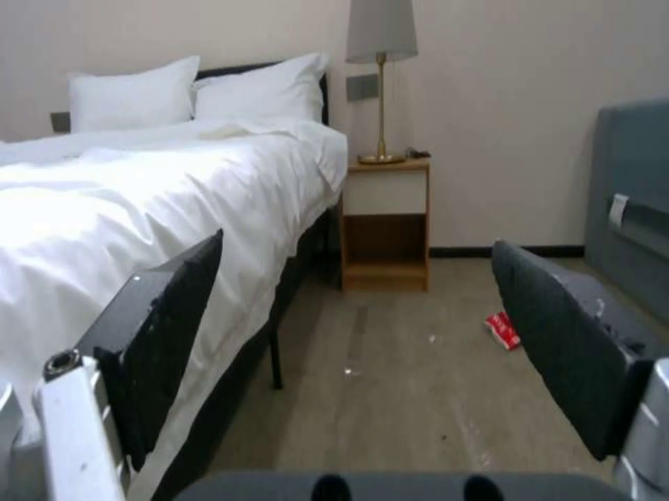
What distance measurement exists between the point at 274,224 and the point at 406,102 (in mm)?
1322

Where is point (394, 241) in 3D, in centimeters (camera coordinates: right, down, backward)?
(32.5, -3.1, -182.0)

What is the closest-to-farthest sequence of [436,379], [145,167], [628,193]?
1. [145,167]
2. [436,379]
3. [628,193]

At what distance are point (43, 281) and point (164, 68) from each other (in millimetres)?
1817

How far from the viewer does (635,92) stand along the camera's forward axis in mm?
1607

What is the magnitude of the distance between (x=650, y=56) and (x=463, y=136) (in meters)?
0.841

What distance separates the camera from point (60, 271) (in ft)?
0.948

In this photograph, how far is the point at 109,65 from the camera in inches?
80.82

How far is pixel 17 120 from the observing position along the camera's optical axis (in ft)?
7.359

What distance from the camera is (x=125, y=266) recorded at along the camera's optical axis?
1.145ft

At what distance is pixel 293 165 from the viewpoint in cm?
98.8

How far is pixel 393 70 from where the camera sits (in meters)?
1.795

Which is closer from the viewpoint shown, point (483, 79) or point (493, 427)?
point (493, 427)

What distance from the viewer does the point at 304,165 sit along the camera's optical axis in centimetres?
111.2

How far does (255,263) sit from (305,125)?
2.564 feet

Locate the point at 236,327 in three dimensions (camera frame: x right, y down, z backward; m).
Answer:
(-0.158, 0.096, -0.557)

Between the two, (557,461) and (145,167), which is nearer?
(145,167)
